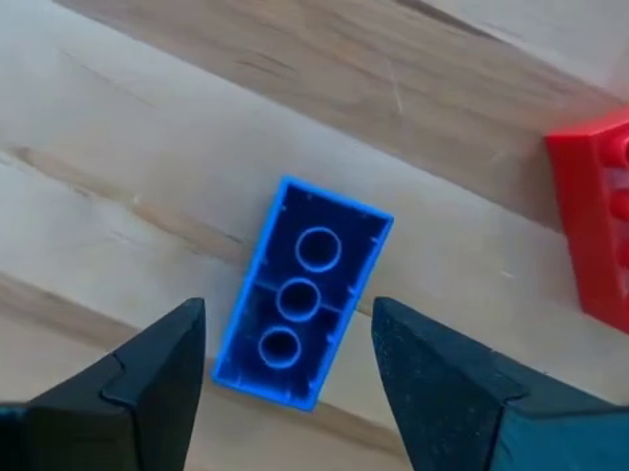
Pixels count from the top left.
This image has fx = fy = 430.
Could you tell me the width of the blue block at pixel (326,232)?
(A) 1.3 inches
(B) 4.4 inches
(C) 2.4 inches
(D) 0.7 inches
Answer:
(A)
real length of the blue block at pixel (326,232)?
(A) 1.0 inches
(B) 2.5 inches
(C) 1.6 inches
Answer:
(B)
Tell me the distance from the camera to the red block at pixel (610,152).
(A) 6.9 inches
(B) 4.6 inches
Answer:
(B)
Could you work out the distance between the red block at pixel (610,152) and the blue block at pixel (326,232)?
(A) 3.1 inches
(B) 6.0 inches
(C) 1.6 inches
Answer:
(A)
